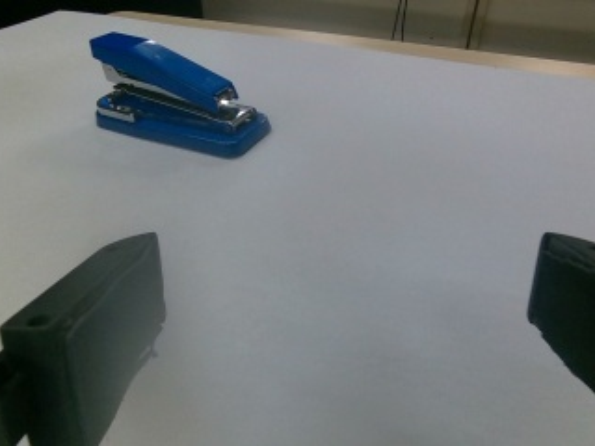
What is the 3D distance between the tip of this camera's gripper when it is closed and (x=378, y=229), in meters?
0.100

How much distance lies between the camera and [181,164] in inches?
10.35

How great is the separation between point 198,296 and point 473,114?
23.5cm

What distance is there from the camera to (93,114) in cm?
32.5

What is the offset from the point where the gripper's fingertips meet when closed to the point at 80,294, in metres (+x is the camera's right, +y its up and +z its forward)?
(-0.046, -0.005, -0.047)

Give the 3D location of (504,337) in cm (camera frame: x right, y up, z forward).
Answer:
(8.2, -4.5, 15.8)

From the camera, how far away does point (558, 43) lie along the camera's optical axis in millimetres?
1229

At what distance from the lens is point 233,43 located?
0.437 meters

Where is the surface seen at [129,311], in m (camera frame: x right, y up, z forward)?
(-0.031, -0.016, 0.075)

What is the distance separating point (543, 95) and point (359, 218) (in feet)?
0.693

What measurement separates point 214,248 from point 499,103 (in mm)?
244

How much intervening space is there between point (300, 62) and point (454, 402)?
0.334m

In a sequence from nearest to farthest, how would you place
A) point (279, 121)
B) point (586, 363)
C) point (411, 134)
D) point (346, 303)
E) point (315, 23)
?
1. point (586, 363)
2. point (346, 303)
3. point (411, 134)
4. point (279, 121)
5. point (315, 23)

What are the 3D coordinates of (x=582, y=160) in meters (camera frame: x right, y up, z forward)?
(0.175, 0.038, 0.242)

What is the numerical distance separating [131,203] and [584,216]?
24.8 cm

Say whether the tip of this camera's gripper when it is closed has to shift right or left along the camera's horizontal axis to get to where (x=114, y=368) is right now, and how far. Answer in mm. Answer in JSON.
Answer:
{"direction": "left", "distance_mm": 43}

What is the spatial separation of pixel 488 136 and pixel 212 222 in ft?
0.624

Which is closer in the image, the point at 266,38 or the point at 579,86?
the point at 579,86

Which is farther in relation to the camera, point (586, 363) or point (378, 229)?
point (378, 229)

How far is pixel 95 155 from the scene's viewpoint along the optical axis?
0.911 ft

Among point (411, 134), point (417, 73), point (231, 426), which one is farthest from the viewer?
point (417, 73)

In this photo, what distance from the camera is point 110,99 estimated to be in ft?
0.993

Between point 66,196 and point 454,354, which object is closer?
point 454,354

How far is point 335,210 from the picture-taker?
22.1 cm

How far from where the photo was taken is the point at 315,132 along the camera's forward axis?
286mm

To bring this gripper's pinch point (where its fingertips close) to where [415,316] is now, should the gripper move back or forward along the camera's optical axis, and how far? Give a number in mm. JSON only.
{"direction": "forward", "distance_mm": 55}

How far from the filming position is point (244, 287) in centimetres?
18.5
